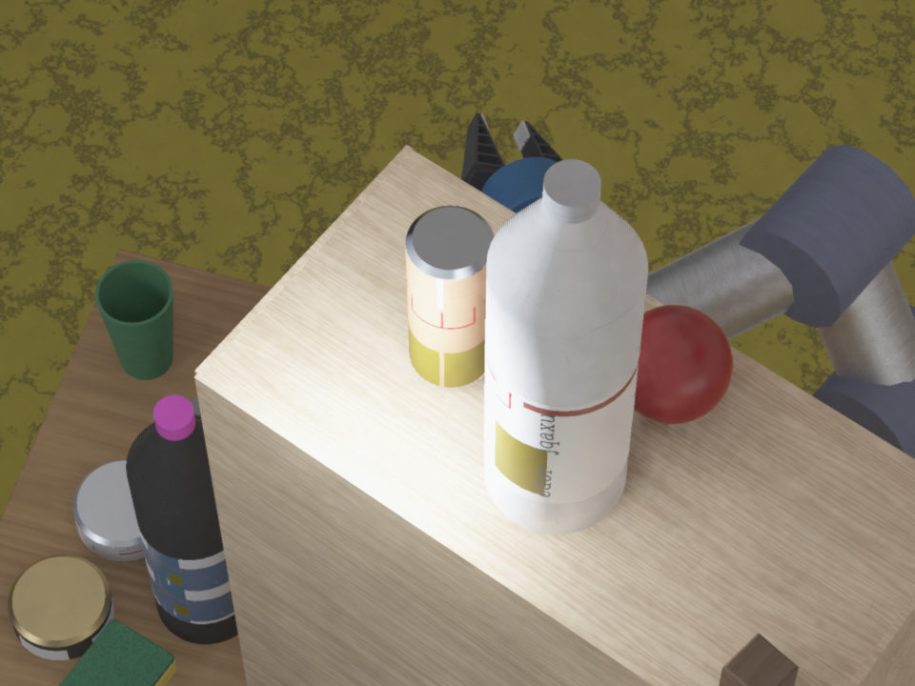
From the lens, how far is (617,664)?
1.578 meters

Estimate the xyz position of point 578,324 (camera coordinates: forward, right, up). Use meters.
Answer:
(1.418, 0.064, 0.010)

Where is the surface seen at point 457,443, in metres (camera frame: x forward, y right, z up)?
(1.652, 0.000, -0.063)

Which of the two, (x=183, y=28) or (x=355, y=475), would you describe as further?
(x=183, y=28)

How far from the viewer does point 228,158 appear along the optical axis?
3.599 meters

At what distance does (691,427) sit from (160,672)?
0.680 metres

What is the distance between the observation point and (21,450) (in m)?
3.364

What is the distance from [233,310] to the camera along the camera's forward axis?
2.385m

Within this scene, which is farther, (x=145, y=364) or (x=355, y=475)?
(x=145, y=364)

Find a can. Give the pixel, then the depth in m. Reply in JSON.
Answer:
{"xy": [60, 606], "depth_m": 2.193}

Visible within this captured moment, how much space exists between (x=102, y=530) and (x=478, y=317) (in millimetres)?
716

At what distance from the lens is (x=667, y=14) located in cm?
372.7

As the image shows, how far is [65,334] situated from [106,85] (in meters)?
0.406

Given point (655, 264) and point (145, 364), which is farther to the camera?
point (655, 264)

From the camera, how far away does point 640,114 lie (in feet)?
11.928

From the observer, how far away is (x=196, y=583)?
2116 millimetres

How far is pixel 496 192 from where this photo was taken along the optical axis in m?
2.169

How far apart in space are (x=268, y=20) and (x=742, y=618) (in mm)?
2264
